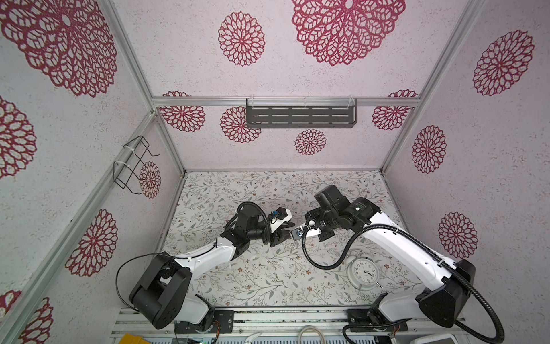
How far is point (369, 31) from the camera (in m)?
0.763
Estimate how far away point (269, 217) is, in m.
0.750
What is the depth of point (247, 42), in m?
0.790
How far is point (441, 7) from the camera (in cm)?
72.0
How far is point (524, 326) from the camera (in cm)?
58.3
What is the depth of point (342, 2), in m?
0.703
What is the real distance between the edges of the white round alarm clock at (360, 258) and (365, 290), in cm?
11.4
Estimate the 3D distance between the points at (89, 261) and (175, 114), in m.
0.681
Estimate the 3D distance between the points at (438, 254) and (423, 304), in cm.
11.8
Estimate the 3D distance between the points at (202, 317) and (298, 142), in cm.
89.1
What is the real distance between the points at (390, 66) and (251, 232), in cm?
84.9
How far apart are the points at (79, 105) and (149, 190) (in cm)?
42.6
